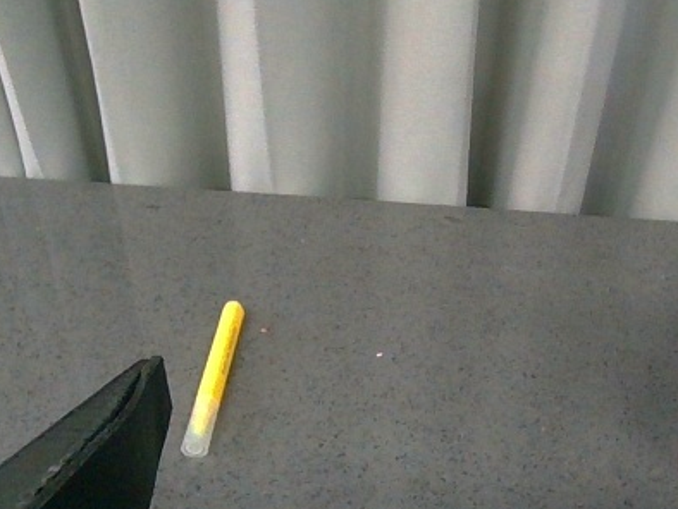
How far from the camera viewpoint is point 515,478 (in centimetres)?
39.3

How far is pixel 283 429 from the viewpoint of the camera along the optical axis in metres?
0.424

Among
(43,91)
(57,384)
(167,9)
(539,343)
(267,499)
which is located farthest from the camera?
(43,91)

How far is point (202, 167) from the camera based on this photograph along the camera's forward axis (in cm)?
71.3

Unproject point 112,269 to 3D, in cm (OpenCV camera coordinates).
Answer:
(-18.3, 1.2, 56.9)

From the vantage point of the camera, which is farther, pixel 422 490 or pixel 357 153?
pixel 357 153

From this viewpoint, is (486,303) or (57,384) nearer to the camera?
(57,384)

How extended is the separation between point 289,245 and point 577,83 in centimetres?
28.5

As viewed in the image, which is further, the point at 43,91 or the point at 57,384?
the point at 43,91

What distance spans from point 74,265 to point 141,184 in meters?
0.147

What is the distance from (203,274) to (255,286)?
0.046m

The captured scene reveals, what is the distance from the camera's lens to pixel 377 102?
64.2cm

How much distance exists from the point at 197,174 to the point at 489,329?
1.172ft

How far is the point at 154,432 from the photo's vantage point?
97 millimetres

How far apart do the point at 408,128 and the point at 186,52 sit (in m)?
0.216

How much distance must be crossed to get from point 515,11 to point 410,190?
18.8cm

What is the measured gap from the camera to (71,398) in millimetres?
445

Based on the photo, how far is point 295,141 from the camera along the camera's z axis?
649mm

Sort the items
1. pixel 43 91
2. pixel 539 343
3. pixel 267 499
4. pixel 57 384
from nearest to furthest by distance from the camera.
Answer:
1. pixel 267 499
2. pixel 57 384
3. pixel 539 343
4. pixel 43 91

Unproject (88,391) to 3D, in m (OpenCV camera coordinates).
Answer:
(-0.160, 0.088, 0.449)

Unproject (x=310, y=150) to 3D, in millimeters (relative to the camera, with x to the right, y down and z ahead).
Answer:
(-27, -100, 660)

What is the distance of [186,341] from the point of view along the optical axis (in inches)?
19.40

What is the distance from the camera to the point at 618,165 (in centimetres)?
66.3
